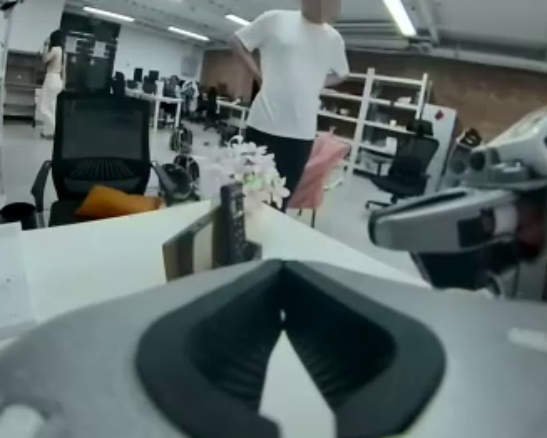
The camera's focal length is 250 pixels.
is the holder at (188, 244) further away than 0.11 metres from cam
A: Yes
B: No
A
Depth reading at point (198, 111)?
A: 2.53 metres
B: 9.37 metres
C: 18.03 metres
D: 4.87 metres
D
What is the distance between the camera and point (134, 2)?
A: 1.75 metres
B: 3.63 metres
B
